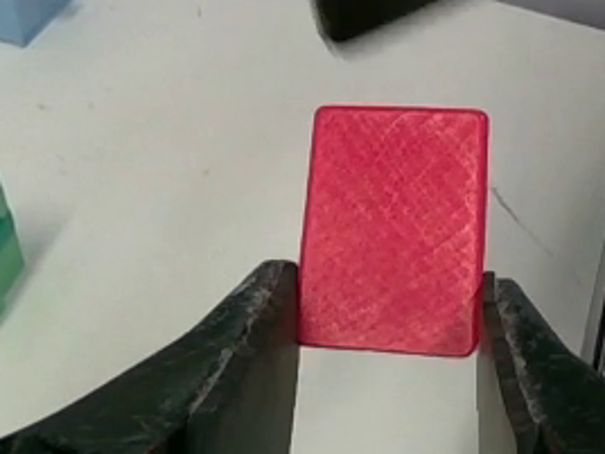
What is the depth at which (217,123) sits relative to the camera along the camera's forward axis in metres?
0.597

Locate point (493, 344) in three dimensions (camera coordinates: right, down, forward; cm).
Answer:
(2.4, 1.5, 11.2)

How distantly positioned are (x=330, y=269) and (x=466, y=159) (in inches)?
1.13

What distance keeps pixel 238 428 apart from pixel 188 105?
20.55 inches

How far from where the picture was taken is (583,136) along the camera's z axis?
603 mm

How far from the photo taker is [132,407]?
9.2 cm

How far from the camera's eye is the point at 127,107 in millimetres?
604

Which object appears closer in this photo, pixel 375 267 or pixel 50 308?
pixel 375 267

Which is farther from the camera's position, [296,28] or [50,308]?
[296,28]

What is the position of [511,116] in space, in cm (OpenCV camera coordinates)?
(14.8, -7.9, 61.5)

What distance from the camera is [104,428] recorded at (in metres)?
0.086

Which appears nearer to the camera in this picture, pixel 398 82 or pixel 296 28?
pixel 398 82

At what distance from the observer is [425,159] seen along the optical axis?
0.146 m

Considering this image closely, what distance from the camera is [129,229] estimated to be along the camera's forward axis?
0.531m

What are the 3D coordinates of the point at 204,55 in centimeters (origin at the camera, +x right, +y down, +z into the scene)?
(-6.9, -12.3, 64.8)

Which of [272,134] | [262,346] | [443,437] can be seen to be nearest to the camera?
[262,346]

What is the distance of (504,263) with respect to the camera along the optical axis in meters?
0.521

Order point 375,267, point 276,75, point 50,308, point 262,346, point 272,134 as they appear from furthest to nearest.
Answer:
point 276,75 > point 272,134 > point 50,308 > point 375,267 > point 262,346

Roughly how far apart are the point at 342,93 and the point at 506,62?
136 millimetres

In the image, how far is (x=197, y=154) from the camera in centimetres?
57.5

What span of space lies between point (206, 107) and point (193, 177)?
0.067 m

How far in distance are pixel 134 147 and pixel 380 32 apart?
0.451 m
